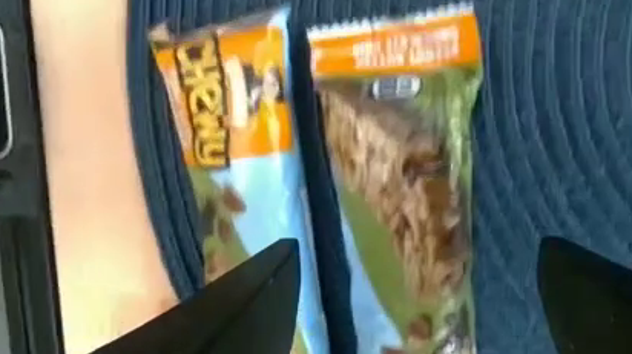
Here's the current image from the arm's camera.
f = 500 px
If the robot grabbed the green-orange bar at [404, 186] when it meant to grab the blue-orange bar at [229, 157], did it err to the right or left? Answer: Right
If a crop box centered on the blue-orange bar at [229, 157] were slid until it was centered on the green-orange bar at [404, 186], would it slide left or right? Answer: Right
